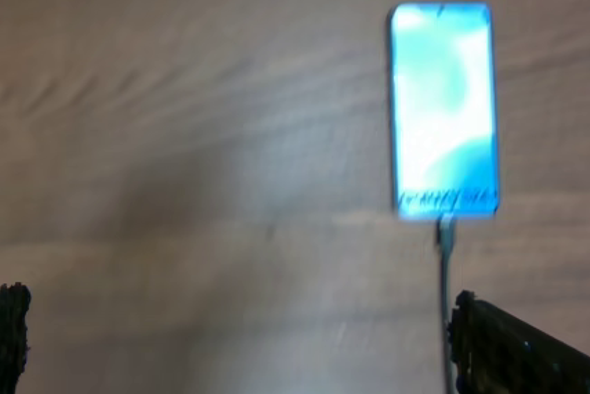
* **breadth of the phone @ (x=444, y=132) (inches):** 3
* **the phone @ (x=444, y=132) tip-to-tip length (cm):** 16
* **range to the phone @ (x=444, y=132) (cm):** 33
